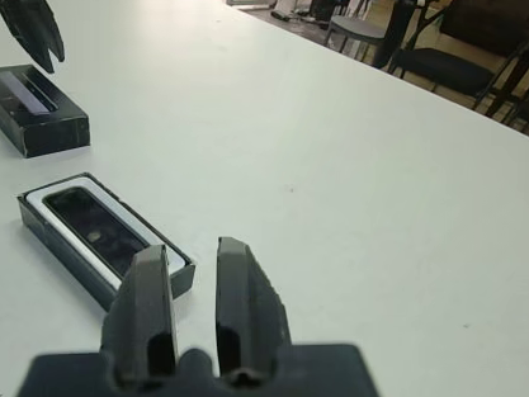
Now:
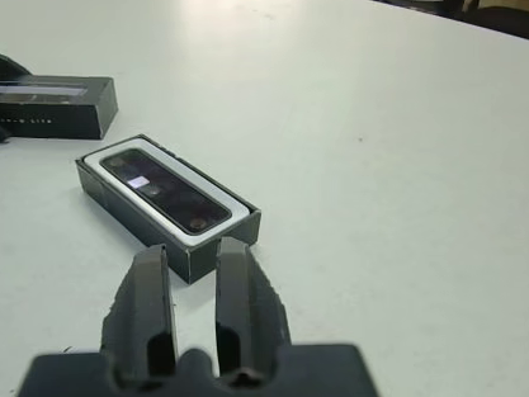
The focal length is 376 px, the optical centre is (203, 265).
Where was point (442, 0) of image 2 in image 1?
[383, 38]
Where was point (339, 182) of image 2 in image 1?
[269, 231]
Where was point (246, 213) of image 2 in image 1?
[182, 265]
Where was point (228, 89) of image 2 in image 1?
[177, 123]
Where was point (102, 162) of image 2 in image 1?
[45, 201]
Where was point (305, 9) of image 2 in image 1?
[255, 44]
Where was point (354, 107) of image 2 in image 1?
[289, 155]
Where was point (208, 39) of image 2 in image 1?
[161, 65]
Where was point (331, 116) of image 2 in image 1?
[268, 162]
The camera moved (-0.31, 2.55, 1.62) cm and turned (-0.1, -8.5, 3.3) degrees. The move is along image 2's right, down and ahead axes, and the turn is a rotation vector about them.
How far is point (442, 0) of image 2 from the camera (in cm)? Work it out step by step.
In image 1: (383, 38)
Lens distortion: small
Corrected for the turn = (383, 38) rotated by (0.1, 8.5, -3.3) degrees = (442, 5)
Shift in y = 5 − 0 = 5 px, too small to triangulate
Estimated depth ≈ 187.3 cm
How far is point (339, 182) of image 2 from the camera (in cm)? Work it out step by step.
In image 1: (269, 231)
Lens distortion: small
Corrected for the turn = (269, 231) rotated by (0.1, 8.5, -3.3) degrees = (326, 224)
Shift in y = 224 − 182 = 42 px
Pixels from centre = 224 − 265 = -41 px
Depth = (focal length × move down − pixels from centre × move ahead) ÷ shift = (376 × 2.55 − (-41) × 1.62) ÷ 42 = (958.8 − (-66.42)) ÷ 42 = 1025.22 ÷ 42 = 24.4 cm
